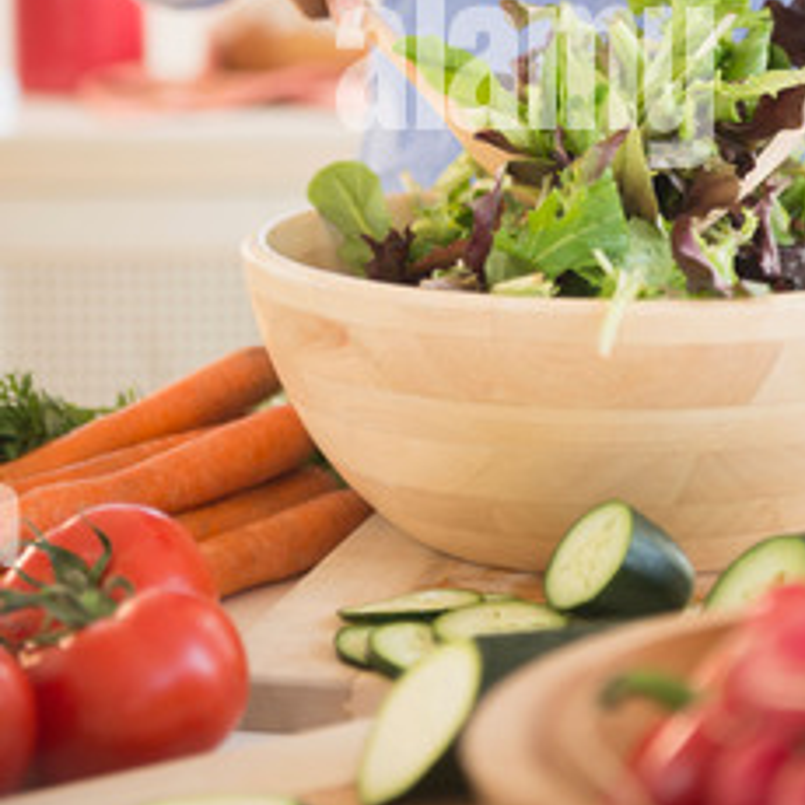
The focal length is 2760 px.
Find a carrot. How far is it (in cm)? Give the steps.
Position in the image: (183, 470)
Opposite edges: (22, 516), (306, 435)
Span in pixels = √((306 − 22)² + (516 − 435)²) = 295 px
Actual span ≈ 13.5 cm
Depth = focal length × actual span ÷ span in pixels = 2760 × 13.5 ÷ 295 = 126.3 cm
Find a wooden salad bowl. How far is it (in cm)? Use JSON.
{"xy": [617, 414], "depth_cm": 109.0}
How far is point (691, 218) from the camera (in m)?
1.142
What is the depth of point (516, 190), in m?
1.204
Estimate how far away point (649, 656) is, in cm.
85.4
